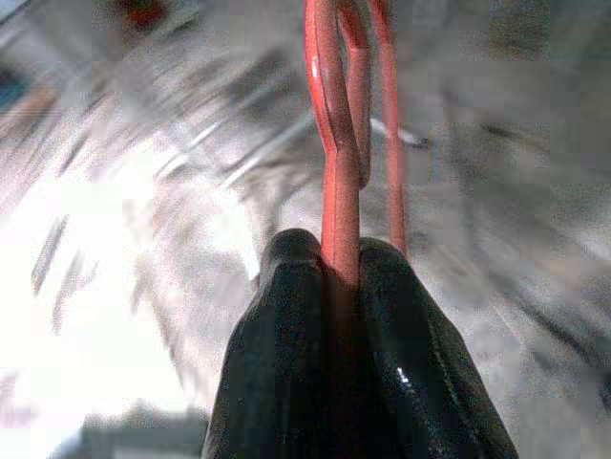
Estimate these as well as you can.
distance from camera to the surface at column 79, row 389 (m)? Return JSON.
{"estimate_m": 0.918}

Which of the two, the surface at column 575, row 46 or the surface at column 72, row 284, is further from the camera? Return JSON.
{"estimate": "surface at column 72, row 284"}

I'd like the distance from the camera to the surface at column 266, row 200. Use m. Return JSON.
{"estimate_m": 1.017}

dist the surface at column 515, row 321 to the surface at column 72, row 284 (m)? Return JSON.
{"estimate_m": 1.139}

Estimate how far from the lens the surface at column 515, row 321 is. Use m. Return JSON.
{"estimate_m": 0.671}

